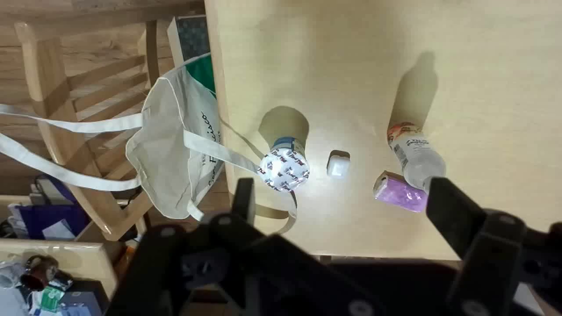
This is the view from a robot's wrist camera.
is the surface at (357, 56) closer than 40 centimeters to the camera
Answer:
No
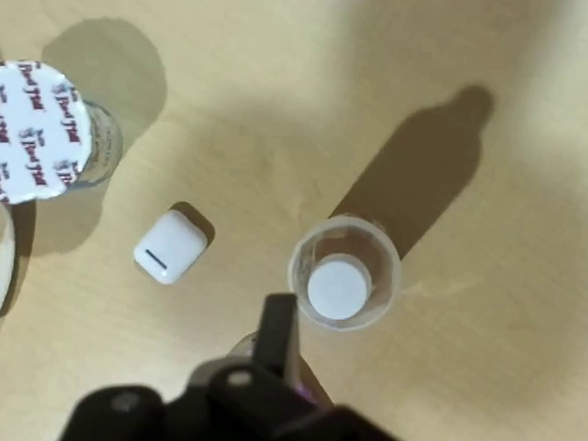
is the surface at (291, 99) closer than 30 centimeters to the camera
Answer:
No
